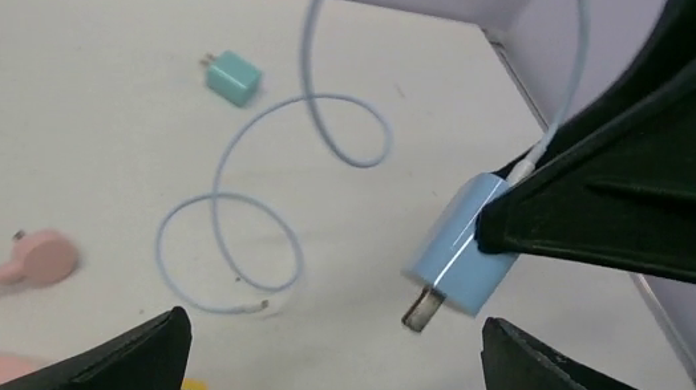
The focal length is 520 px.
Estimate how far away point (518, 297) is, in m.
0.571
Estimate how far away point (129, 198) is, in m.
0.425
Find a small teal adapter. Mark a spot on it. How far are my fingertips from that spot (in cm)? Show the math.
Where the fingertips would meet: at (334, 326), depth ≈ 14.9 cm
Small teal adapter: at (234, 77), depth ≈ 50.9 cm
Ahead = object depth − fingertip depth = 50.9 − 14.9 = 36.0 cm
Right of the fingertips ≈ -11.3 cm
Down from the fingertips ≈ -20.2 cm
Straight-line distance = √(ahead² + right² + down²) = √(36.0² + (-11.3)² + (-20.2)²) = 42.8 cm
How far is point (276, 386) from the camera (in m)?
0.403
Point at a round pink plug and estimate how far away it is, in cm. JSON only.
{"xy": [41, 259], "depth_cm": 35.0}
